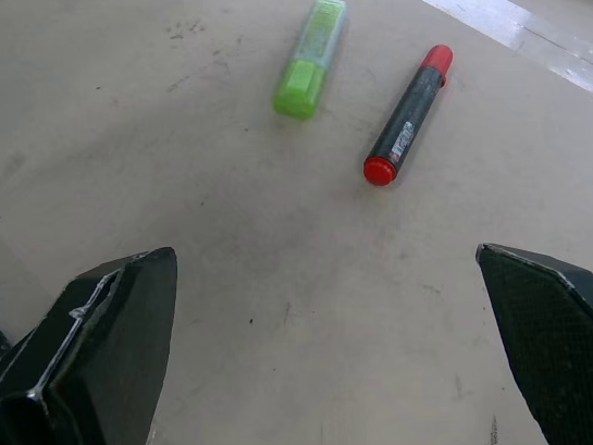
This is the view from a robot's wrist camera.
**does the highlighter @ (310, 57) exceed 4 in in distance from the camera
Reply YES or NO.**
YES

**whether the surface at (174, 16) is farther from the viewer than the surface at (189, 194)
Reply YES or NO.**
YES

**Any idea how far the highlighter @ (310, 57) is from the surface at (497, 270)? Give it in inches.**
6.6 in

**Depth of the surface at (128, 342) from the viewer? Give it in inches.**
2.7 in

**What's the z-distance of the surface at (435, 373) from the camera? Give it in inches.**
6.7 in

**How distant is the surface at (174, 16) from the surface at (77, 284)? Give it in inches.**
8.7 in

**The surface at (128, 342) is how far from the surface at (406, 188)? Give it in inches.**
6.5 in

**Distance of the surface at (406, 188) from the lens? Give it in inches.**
8.2 in

